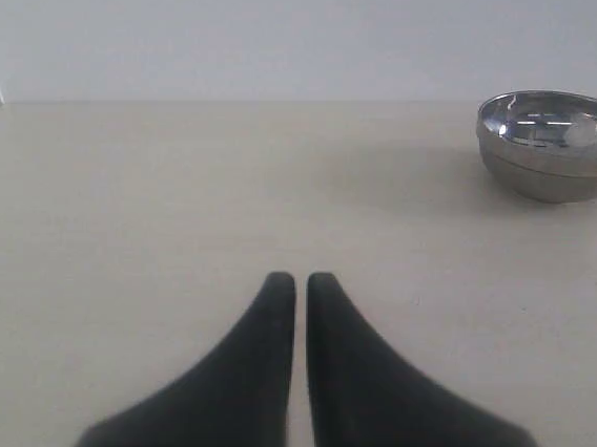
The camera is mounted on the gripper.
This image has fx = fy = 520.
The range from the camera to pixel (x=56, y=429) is 0.307m.
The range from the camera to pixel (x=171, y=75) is 0.658m.
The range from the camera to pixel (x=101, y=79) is 0.668m.
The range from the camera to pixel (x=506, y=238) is 0.427m.
